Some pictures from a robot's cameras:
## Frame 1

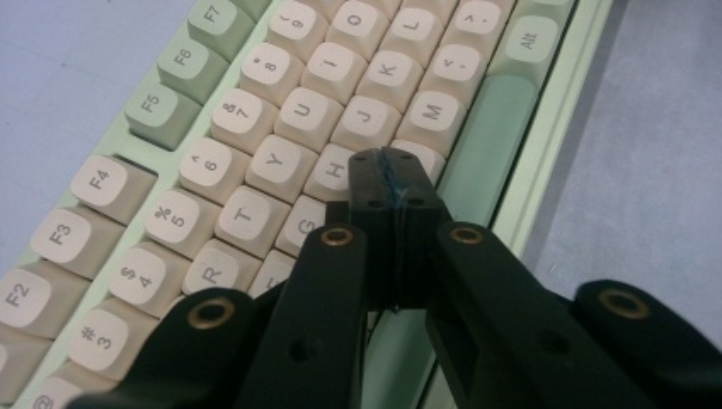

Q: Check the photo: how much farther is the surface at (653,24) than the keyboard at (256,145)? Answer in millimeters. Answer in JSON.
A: {"result_mm": 27}
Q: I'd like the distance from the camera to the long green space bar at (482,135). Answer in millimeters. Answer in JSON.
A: {"result_mm": 109}
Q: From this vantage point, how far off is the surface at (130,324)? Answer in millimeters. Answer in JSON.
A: {"result_mm": 101}
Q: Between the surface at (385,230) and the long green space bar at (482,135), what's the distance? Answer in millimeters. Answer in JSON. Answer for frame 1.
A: {"result_mm": 49}
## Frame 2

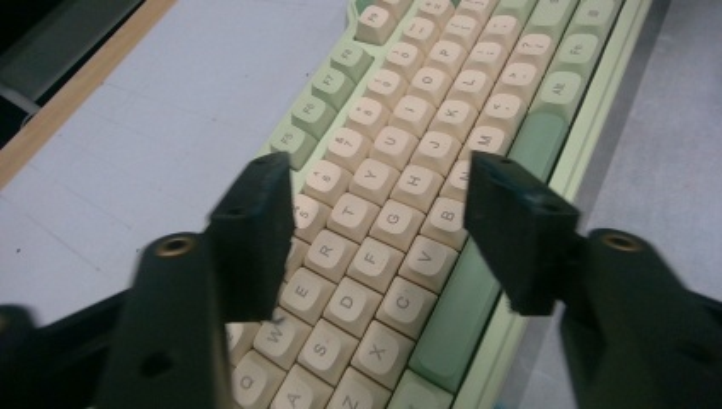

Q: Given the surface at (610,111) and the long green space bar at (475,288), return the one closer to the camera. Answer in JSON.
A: {"result": "long green space bar at (475,288)"}
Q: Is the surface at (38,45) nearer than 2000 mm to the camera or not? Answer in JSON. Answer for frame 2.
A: {"result": true}
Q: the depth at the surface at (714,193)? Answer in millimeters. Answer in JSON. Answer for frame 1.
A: {"result_mm": 121}
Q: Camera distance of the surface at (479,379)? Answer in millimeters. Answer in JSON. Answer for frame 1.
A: {"result_mm": 62}
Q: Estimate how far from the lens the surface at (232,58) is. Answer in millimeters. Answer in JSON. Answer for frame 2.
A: {"result_mm": 288}
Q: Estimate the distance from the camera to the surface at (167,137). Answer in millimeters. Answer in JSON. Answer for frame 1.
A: {"result_mm": 120}
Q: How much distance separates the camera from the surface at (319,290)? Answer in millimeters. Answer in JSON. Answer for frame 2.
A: {"result_mm": 144}
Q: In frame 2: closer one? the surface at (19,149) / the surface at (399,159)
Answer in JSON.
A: {"result": "surface at (399,159)"}
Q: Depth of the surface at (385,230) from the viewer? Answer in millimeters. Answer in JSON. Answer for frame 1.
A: {"result_mm": 82}
